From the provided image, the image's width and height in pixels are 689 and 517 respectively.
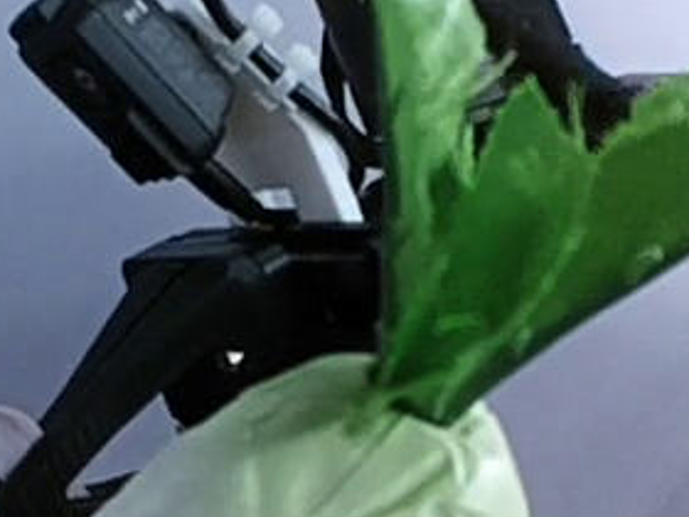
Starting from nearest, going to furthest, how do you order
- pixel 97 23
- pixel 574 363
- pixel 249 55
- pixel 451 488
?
pixel 451 488
pixel 97 23
pixel 249 55
pixel 574 363

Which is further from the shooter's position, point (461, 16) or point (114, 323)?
point (114, 323)

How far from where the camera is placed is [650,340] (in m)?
0.553

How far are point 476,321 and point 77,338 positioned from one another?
22.42 inches

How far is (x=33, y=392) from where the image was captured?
1.998ft

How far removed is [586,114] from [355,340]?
0.355 feet

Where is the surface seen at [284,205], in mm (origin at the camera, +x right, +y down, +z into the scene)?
(-15, -13, 209)

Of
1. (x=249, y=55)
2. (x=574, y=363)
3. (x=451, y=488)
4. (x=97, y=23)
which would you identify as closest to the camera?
(x=451, y=488)

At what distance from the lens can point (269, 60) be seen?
19.2 centimetres

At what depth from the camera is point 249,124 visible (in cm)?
20.0

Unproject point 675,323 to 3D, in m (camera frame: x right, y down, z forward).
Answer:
(0.233, 0.042, 0.549)

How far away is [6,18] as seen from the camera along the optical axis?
0.583 m

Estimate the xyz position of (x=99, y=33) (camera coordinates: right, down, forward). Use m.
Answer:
(-0.052, -0.049, 0.169)

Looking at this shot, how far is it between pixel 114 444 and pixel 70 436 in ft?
1.489

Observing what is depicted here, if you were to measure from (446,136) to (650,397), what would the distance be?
535 millimetres

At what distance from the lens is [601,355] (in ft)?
1.831

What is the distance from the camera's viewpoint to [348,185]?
0.204 meters

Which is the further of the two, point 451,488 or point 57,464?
point 57,464

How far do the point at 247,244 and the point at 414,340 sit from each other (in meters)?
0.129

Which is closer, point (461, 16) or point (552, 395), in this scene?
point (461, 16)

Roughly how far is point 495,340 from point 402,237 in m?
0.013

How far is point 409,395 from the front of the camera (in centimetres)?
7.8

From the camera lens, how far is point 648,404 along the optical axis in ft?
1.830
